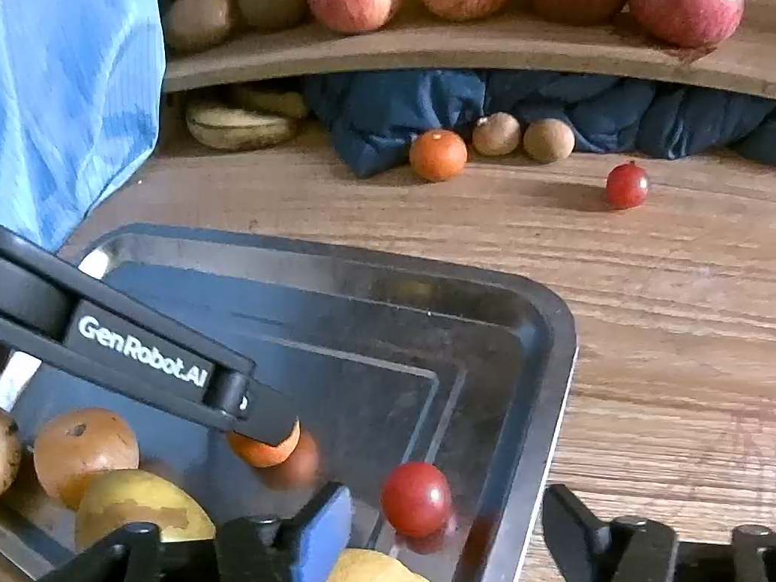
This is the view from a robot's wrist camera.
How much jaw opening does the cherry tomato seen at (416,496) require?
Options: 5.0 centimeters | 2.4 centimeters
2.4 centimeters
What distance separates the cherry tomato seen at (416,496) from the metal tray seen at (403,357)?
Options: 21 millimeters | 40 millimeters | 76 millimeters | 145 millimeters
76 millimeters
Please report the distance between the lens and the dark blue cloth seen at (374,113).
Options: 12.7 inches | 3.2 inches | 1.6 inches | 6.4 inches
12.7 inches
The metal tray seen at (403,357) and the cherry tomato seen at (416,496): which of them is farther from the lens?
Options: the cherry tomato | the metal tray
the metal tray
